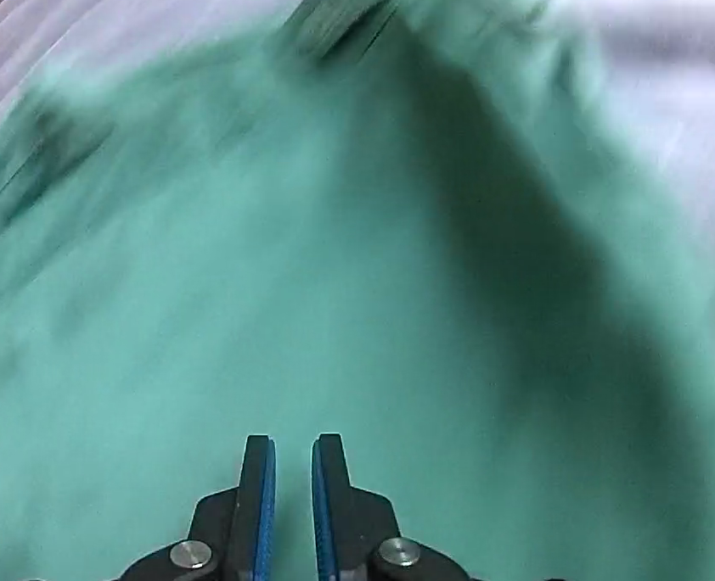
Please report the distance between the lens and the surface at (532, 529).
Measured from the camera, the surface at (532, 529) is 13.8 cm away.
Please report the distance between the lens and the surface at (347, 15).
Measured from the camera, the surface at (347, 15) is 22.4 cm away.
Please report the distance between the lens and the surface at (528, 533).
Measured from the camera, the surface at (528, 533) is 13.8 cm away.
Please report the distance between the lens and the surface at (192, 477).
Measured from the camera, the surface at (192, 477) is 17.8 cm away.
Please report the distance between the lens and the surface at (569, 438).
Measured from the camera, the surface at (569, 438) is 14.4 cm away.
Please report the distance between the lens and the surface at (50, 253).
Measured from the camera, the surface at (50, 253) is 25.3 cm away.
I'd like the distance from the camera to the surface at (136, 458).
The distance between the lens and the surface at (136, 458) is 18.8 cm.
